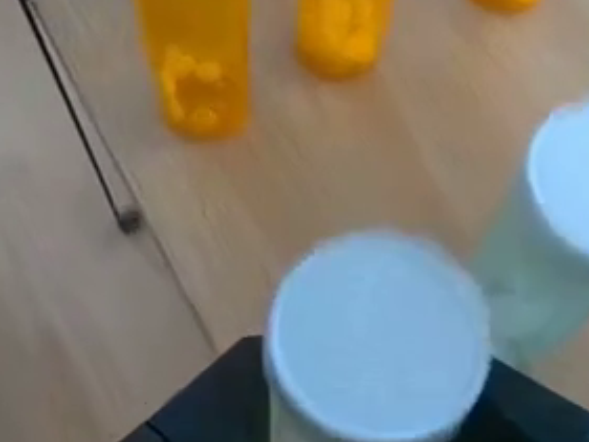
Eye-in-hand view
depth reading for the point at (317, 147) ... 16 centimeters
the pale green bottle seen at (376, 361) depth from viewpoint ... 7 centimeters
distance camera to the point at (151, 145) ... 16 centimeters
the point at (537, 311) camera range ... 11 centimeters
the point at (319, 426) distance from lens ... 7 centimeters
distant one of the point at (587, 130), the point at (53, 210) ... the point at (53, 210)
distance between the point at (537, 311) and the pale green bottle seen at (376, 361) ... 5 centimeters
